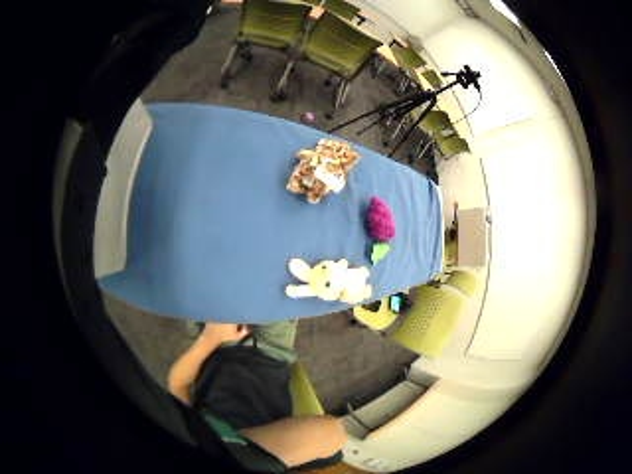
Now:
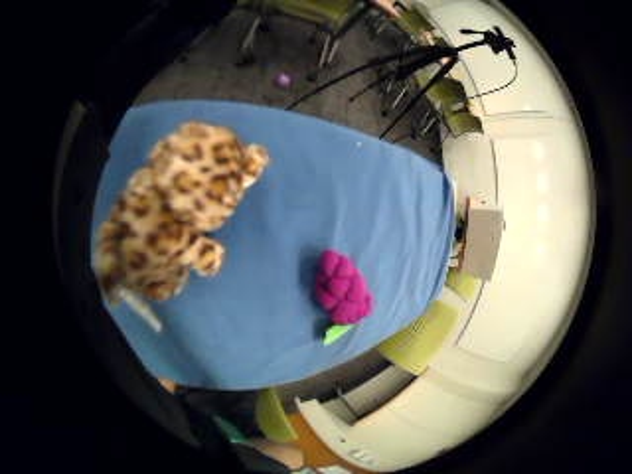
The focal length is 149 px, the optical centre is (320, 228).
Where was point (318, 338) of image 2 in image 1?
[367, 258]
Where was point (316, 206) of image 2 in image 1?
[364, 186]
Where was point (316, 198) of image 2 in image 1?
[364, 183]
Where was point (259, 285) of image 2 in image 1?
[345, 213]
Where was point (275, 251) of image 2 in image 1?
[351, 200]
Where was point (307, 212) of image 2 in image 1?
[361, 188]
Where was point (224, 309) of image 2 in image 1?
[330, 221]
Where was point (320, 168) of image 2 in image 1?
[364, 173]
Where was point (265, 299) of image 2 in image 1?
[346, 220]
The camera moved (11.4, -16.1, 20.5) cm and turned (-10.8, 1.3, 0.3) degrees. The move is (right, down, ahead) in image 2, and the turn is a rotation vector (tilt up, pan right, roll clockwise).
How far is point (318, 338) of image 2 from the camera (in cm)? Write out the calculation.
In image 1: (367, 258)
Lens distortion: too large to triangulate
Estimated depth: about 18.5 cm
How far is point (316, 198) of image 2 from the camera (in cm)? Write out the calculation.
In image 1: (364, 183)
Lens distortion: small
Without the rotation = (364, 183) rotated by (10.8, -1.3, -0.3) degrees = (363, 150)
Parallax in y = 150 - 198 = -48 px
Pixels from centre = 150 - 228 = -78 px
Depth = (focal length * move down - pixels from centre * move ahead) / parallax = (149 * (-16.1) - (-78) * 20.5) / (-48) = (-2398.9 - (-1599)) / (-48) = -799.9 / (-48) = 16.7 cm
